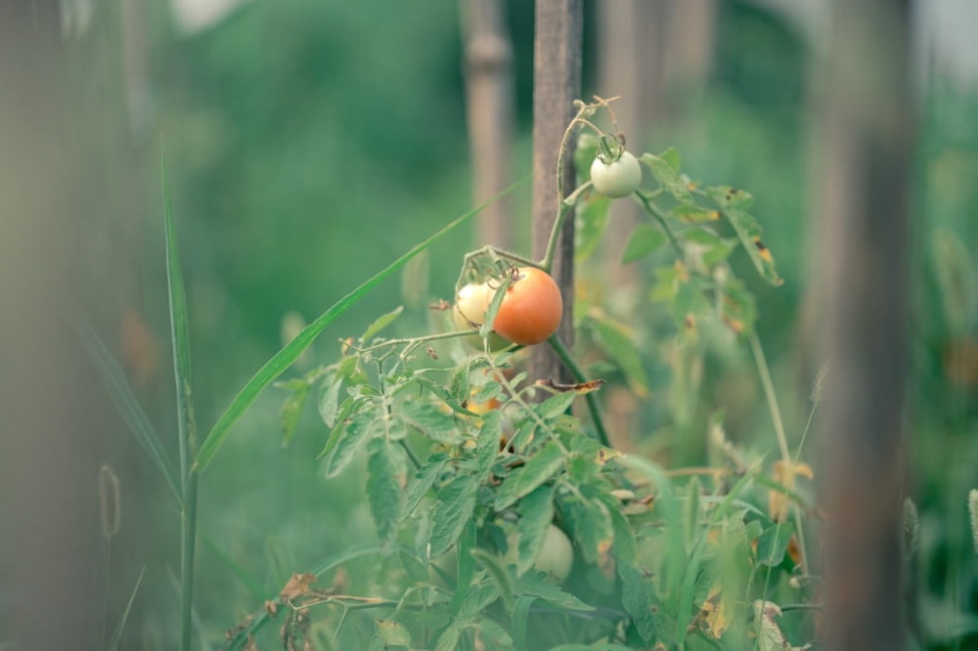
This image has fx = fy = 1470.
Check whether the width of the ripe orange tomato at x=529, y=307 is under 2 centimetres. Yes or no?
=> No
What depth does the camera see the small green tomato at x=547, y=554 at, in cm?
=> 95.6 centimetres, roughly.
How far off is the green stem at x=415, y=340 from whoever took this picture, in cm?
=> That's 91.8 centimetres.
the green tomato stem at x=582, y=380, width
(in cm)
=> Roughly 0.9 centimetres.
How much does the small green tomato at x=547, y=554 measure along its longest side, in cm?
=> around 4.5 centimetres
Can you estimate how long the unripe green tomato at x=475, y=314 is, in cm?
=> I'd guess 4.4 centimetres.
